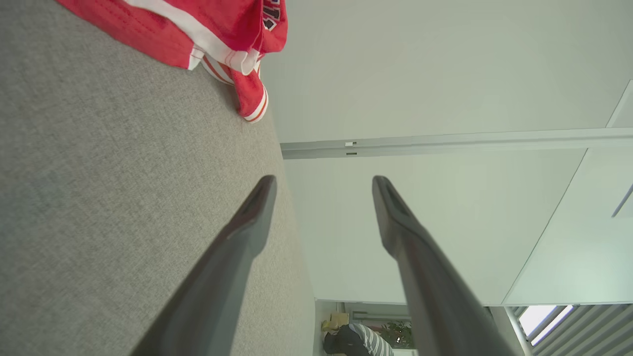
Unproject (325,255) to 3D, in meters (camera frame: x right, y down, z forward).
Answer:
(0.040, 0.386, 1.073)

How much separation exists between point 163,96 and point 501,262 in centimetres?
132.2

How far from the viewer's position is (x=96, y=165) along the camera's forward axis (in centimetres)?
11.3

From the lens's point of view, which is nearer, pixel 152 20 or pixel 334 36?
pixel 152 20

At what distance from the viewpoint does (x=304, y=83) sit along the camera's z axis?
0.638 m

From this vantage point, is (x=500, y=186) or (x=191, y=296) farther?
(x=500, y=186)

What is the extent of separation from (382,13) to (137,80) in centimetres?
55.5

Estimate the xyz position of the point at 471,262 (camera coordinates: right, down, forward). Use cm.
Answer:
(66.9, 40.6, 102.0)

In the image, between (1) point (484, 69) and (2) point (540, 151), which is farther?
(2) point (540, 151)

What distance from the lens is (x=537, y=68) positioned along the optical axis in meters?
0.567

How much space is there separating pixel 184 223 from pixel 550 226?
1.215 metres

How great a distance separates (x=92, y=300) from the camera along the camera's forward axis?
0.365 feet

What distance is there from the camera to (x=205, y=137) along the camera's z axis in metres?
0.196

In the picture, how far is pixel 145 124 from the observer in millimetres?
140

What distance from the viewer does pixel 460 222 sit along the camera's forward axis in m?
0.897

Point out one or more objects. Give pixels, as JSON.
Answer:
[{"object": "person", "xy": [355, 341]}]

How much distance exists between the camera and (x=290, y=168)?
81.1cm

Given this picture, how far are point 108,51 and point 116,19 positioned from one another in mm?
17
